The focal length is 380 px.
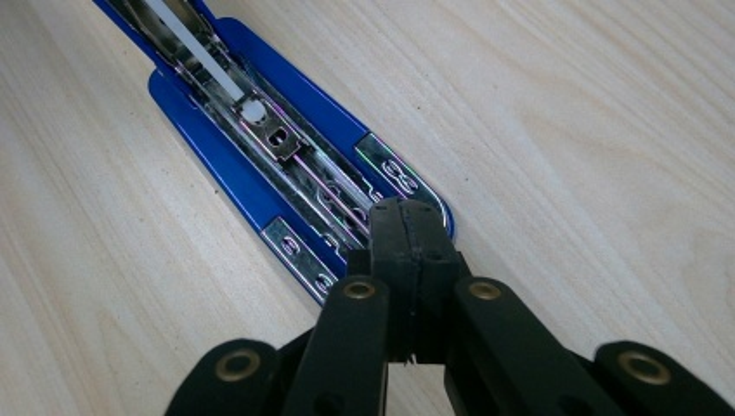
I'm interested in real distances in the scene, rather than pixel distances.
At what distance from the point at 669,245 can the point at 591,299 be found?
0.115ft

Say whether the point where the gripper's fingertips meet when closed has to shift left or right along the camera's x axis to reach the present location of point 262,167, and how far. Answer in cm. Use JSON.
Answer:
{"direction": "left", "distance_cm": 4.7}

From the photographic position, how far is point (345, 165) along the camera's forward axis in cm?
13.7

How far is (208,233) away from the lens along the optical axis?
0.147m

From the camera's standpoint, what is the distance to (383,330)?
2.37 inches

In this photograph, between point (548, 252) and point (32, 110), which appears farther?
point (32, 110)

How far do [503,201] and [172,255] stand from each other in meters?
0.129

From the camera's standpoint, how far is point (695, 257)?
13.3 cm

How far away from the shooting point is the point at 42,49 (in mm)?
172

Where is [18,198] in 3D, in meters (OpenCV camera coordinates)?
(-0.145, -0.004, 0.156)

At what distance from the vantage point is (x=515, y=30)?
0.520 feet

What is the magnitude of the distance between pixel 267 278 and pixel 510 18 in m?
0.147

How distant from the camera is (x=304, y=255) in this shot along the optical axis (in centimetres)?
12.9

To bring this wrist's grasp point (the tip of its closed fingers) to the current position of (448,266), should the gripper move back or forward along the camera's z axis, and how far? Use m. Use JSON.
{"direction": "back", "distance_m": 0.037}

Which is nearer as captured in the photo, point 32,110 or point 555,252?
point 555,252

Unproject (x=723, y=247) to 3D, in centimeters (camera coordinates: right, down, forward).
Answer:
(12.7, 1.4, 13.3)

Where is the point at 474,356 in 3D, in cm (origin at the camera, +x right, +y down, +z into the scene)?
(1.8, 2.5, 6.2)

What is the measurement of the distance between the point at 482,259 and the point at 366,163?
0.180 ft

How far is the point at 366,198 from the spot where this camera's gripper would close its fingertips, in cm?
2.6

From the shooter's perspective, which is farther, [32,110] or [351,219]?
[32,110]

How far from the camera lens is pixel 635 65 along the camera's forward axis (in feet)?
0.496

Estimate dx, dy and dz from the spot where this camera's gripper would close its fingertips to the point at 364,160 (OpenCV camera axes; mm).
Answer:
(-10, -24, 24)

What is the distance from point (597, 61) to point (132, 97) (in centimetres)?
19.7

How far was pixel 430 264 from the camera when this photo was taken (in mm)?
75

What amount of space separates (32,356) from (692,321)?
240 millimetres
